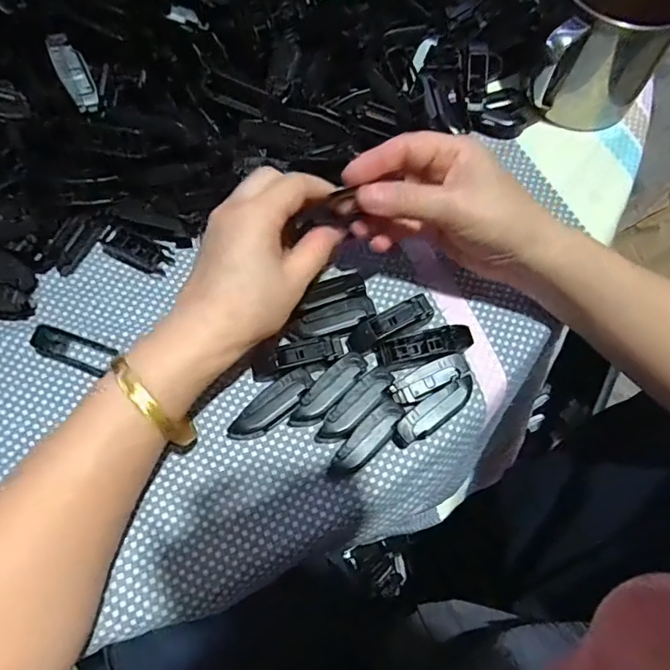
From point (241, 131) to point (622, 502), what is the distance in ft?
1.317

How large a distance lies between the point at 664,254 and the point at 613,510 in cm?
78.2

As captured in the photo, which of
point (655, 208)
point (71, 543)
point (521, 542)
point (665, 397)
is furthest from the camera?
point (655, 208)

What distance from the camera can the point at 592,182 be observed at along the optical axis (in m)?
0.377

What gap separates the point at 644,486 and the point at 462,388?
20.2cm

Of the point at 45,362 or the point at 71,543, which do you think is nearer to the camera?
the point at 71,543

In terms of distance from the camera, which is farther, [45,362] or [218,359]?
[45,362]

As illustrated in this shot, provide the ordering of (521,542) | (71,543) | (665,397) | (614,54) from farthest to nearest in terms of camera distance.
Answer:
(521,542) → (614,54) → (665,397) → (71,543)

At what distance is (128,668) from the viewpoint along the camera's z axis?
325mm

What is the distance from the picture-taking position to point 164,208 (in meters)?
0.343

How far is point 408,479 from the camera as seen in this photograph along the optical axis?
29.5cm

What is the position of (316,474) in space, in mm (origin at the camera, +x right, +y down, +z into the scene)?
(-10, 80, 291)

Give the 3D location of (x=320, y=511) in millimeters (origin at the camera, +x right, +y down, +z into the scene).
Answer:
(-8, 98, 283)

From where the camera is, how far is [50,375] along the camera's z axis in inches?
12.60

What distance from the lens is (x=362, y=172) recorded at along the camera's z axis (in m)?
0.278

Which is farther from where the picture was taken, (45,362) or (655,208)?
(655,208)

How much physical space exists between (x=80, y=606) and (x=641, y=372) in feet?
1.087

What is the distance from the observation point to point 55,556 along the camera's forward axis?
246 mm

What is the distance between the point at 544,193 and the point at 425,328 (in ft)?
0.460

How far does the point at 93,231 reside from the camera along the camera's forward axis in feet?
1.138

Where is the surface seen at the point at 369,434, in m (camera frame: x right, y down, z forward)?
(0.020, 0.056, 0.284)

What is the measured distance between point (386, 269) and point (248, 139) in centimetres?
13.1

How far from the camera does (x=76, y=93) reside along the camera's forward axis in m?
0.311
